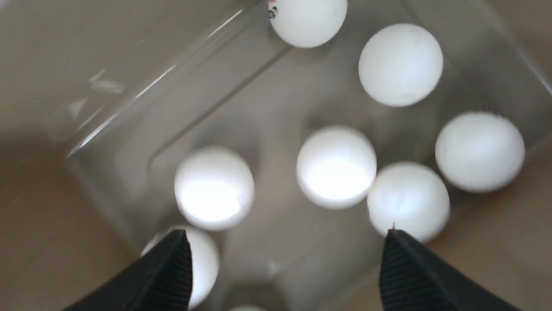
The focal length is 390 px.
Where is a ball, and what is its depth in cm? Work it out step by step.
Location: (336, 166)
Opposite edges: (316, 204), (355, 129)
Span in the image = sqrt((355 - 316)**2 + (204 - 129)**2) = 85 px
True span ~ 4.3 cm
Distance = focal length * true span / span in the image = 390 * 4.3 / 85 = 19.7 cm
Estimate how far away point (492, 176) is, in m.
0.183
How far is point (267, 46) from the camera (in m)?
0.222
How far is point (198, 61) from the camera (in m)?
0.223
